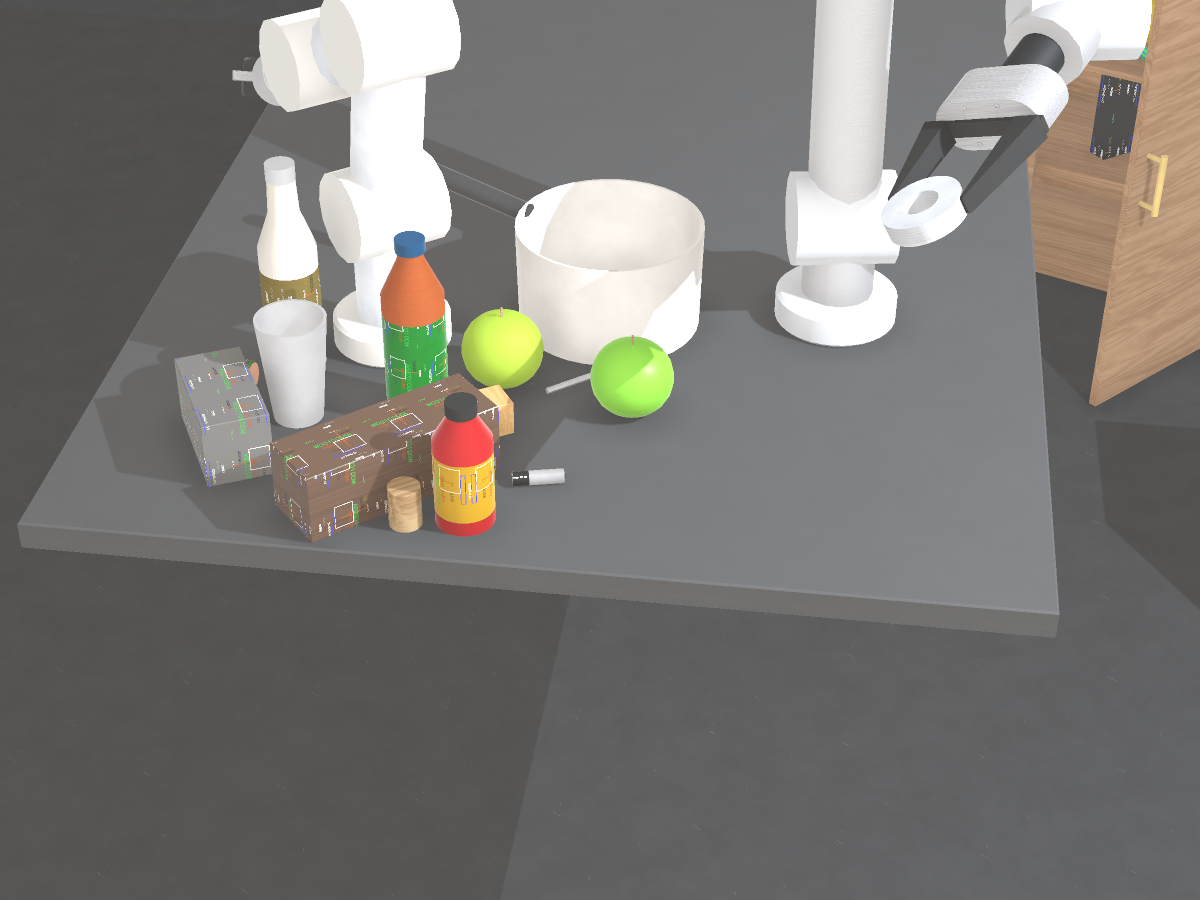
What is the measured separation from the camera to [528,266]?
217.6 cm

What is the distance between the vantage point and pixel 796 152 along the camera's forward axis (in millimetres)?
2591

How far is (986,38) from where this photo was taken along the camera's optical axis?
2.870 meters

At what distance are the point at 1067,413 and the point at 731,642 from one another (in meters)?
0.845

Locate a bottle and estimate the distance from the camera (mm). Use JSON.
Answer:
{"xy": [463, 469], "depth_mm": 1910}

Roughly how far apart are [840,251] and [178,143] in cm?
248.7

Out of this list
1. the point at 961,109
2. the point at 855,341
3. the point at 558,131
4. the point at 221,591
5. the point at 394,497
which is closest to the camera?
the point at 961,109

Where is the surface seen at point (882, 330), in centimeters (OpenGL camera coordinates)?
(30.0, 12.7, -223.1)

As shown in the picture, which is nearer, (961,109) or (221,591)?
(961,109)

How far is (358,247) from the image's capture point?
210.2 centimetres

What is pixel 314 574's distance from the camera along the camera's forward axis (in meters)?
3.185

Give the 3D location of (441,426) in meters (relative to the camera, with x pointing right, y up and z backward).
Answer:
(-0.144, 0.021, -1.910)

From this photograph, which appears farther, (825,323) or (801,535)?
(825,323)

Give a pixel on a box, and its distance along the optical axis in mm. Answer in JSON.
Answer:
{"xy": [365, 458], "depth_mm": 1932}

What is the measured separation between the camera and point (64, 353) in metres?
3.690

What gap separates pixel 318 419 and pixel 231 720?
0.939 meters

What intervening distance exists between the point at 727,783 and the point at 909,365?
83.8 cm

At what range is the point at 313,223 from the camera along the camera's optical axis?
2440 millimetres

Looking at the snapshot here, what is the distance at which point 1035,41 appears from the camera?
1846mm
